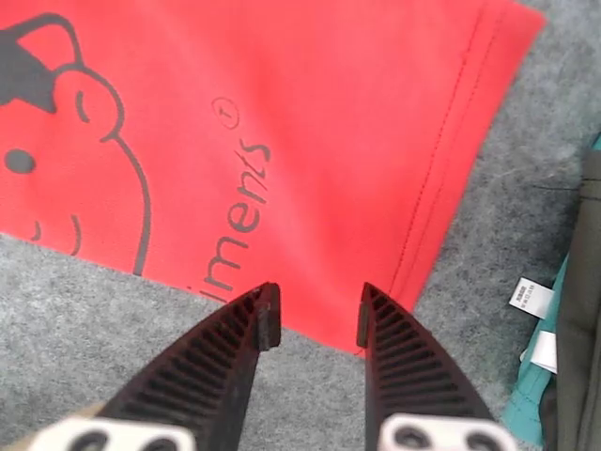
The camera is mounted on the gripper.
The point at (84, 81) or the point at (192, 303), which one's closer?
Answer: point at (84, 81)
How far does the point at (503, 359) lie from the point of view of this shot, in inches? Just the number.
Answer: 8.0
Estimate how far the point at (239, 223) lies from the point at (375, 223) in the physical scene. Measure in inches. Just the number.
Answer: 2.2
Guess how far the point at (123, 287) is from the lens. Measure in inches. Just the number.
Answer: 7.1
